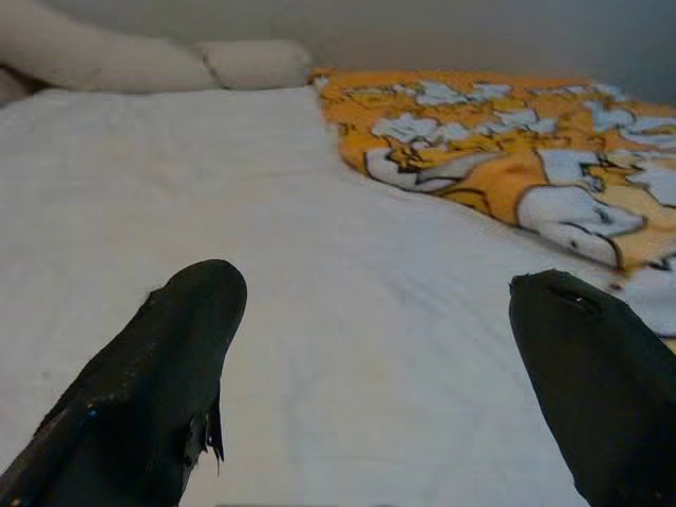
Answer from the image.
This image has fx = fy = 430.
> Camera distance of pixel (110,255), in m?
Estimated at 0.479 m.
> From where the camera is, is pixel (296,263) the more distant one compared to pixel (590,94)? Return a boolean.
false
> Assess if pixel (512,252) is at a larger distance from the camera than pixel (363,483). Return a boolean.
true
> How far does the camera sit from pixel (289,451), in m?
0.300 m from the camera.
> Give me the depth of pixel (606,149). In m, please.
Roughly 0.776 m.
